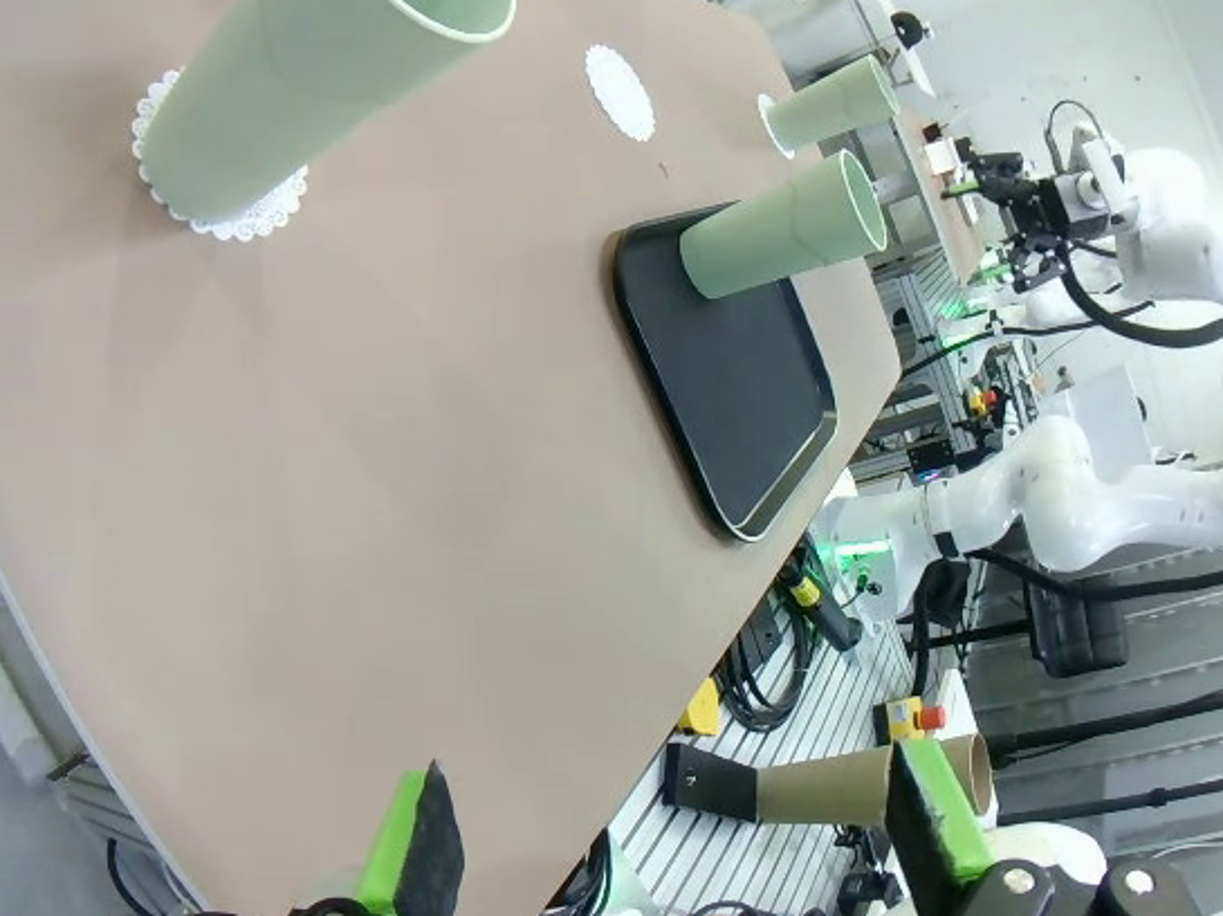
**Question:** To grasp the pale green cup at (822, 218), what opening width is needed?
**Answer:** 65 mm

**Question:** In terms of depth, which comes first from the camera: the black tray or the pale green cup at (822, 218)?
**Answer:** the pale green cup

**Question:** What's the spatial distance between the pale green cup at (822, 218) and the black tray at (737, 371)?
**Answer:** 170 mm

